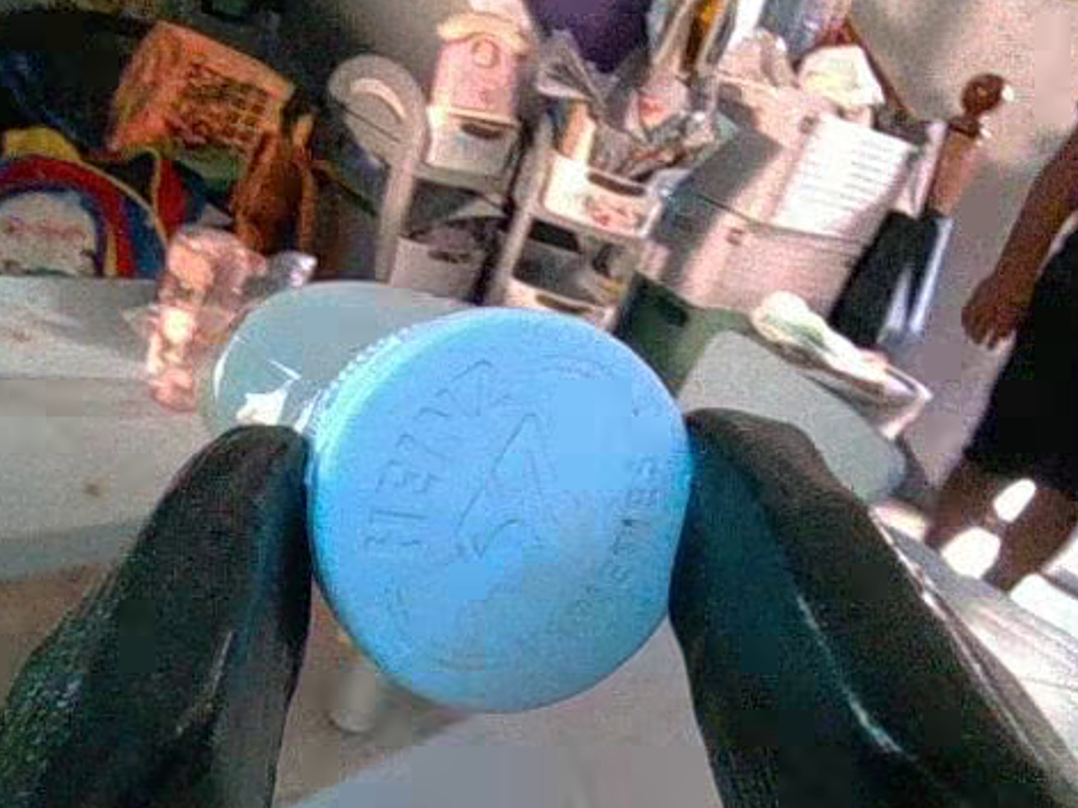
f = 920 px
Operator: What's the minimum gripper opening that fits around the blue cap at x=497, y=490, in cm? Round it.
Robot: Just about 4 cm.
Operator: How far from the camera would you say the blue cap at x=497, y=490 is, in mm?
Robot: 88 mm from the camera.
